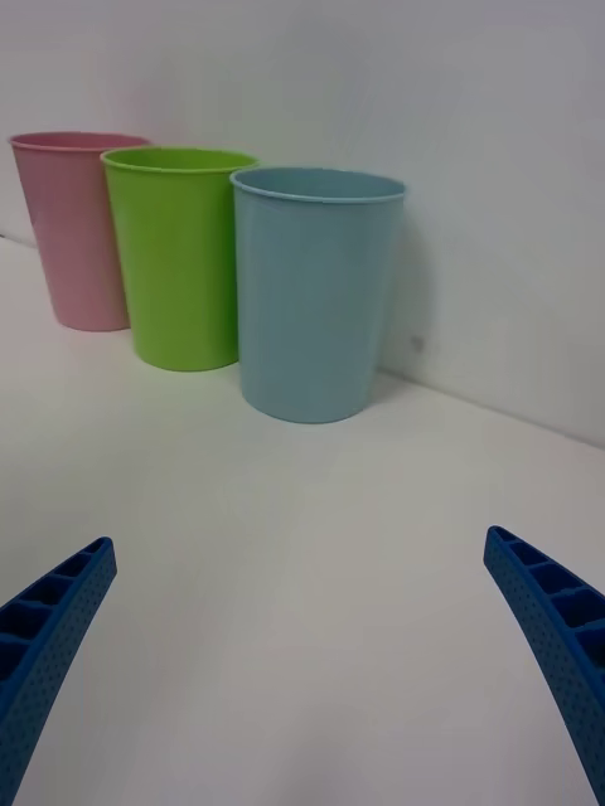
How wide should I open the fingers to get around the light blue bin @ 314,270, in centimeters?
roughly 14.2 centimeters
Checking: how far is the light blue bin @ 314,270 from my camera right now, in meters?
roughly 0.422 meters
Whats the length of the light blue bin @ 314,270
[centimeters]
roughly 26.6 centimeters
